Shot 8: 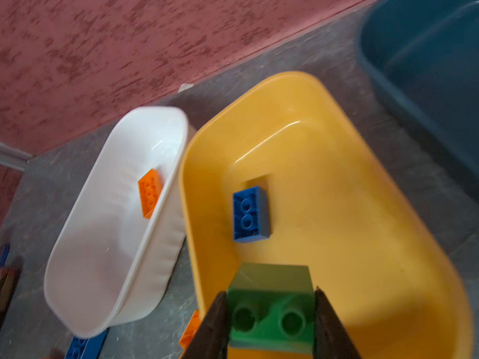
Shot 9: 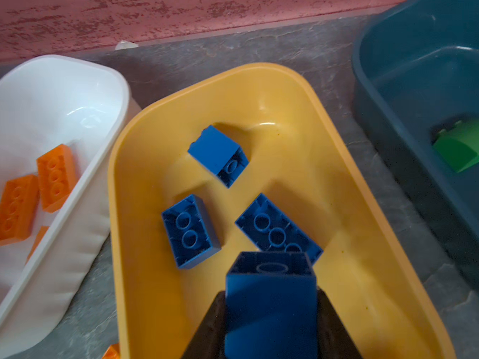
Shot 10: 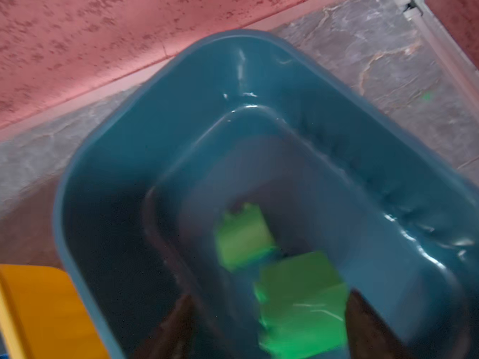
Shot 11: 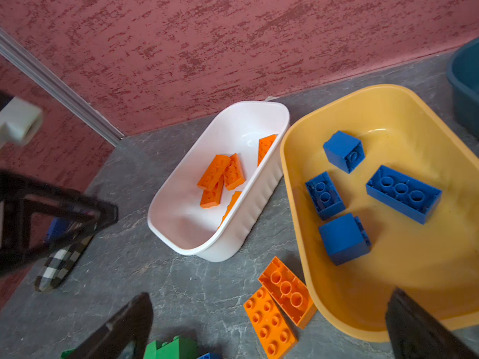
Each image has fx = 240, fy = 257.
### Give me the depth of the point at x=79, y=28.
Around 21.7 in.

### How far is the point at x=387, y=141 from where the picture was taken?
Around 11.7 in.

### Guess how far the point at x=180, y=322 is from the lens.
Around 12.8 in.

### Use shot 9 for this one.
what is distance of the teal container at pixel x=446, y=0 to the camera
Around 7.0 in.

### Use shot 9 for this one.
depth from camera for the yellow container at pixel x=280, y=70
Around 7.2 in.

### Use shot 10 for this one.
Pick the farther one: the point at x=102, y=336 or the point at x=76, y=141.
The point at x=76, y=141.

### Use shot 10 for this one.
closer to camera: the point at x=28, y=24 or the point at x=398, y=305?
The point at x=398, y=305.

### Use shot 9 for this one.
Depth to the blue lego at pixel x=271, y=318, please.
Around 3.2 in.

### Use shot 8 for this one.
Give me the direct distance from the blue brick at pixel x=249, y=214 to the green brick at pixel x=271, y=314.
Around 6.3 in.

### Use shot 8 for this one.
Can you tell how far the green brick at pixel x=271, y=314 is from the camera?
Around 3.3 in.

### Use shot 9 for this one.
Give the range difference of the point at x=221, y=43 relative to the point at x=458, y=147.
Around 5.4 in.

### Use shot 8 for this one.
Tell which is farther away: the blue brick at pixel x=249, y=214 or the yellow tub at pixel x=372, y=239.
The blue brick.

